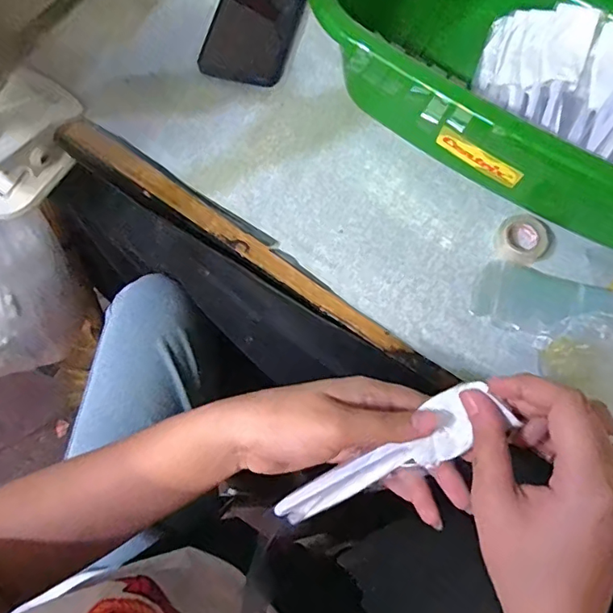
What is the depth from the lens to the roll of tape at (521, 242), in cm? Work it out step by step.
Opposite edges: (496, 239), (552, 239)
Real size across the line of sight ≈ 4.8 cm
Size in pixels = 552 - 496 = 56 px
Focal length ≈ 510 px
Depth = focal length * real size / size in pixels = 510 * 4.8 / 56 = 43.7 cm
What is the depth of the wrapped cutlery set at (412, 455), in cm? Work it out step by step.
Opposite edges: (274, 513), (500, 400)
Real size across the line of sight ≈ 15.6 cm
Size in pixels = sqrt((500 - 274)^2 + (513 - 400)^2) = 253 px
Depth = focal length * real size / size in pixels = 510 * 15.6 / 253 = 31.4 cm
